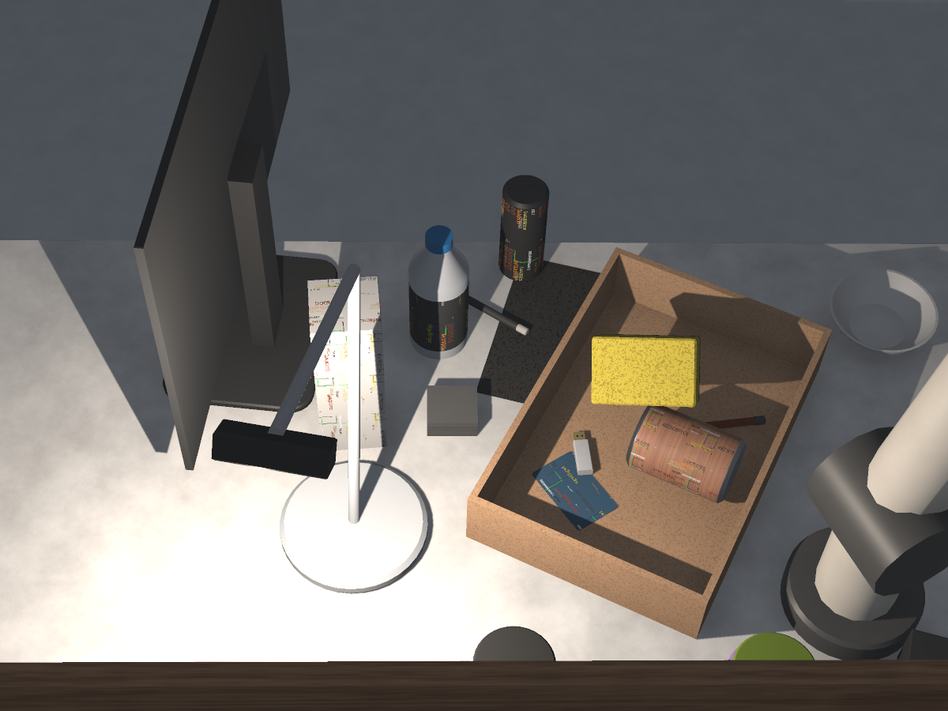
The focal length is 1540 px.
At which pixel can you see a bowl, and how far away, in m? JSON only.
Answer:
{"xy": [883, 310], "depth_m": 1.814}

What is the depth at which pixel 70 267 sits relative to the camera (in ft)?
6.009

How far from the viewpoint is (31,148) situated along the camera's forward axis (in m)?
3.001

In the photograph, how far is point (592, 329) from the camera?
1.788m

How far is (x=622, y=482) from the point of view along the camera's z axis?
5.461 ft

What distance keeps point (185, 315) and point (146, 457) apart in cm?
30.5

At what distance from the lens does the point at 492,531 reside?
1.588m

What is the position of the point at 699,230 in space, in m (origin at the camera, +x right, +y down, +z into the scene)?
(0.425, -0.236, 2.913)

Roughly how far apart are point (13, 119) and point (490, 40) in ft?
3.200

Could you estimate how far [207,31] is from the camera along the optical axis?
141.1 centimetres

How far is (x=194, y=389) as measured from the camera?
149.2 centimetres

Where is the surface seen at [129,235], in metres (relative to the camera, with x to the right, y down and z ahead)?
(-0.640, -0.224, 2.874)

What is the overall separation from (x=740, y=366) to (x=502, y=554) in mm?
369

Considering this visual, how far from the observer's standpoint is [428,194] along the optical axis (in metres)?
2.952

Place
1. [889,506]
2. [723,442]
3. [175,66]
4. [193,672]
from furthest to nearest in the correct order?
[175,66] → [723,442] → [889,506] → [193,672]

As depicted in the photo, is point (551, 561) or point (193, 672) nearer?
point (193, 672)

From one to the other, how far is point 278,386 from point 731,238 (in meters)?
1.398

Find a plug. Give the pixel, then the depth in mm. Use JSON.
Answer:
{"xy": [582, 453], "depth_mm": 1673}

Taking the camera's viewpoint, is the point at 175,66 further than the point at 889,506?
Yes
